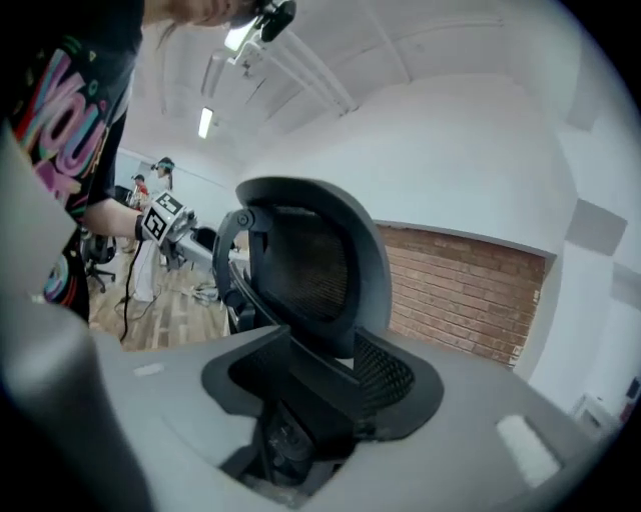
the point at (x=207, y=156) depth (from camera)	9.9 ft
far object the point at (x=413, y=197) vs the point at (x=198, y=185)	the point at (x=198, y=185)
the point at (x=212, y=177) distance from lens	10.8 ft
camera-to-point at (x=409, y=181) distance	2.6 ft
which farther the point at (x=297, y=153) vs the point at (x=395, y=180)	the point at (x=297, y=153)
